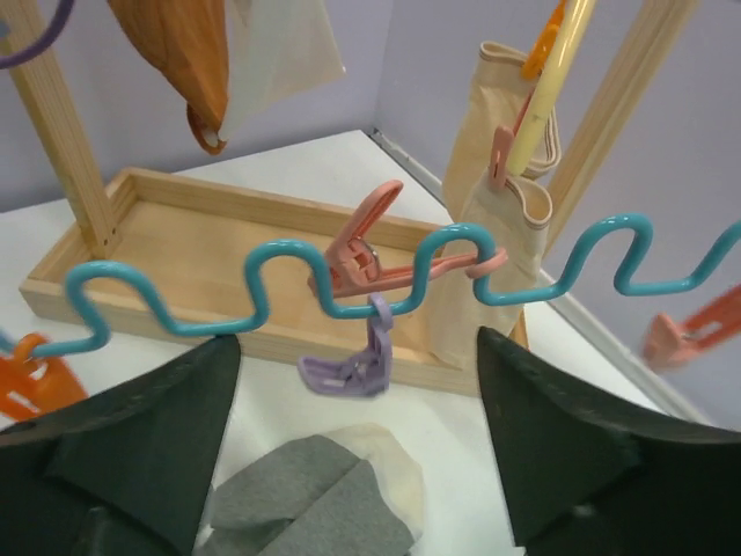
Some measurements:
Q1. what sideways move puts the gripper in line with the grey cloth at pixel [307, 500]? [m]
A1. Something like 0.056 m to the left.

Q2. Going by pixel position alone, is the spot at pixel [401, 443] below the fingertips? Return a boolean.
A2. True.

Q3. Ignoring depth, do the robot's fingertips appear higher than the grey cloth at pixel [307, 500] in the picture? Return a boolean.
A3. True.

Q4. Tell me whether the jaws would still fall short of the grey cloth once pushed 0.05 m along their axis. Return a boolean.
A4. false

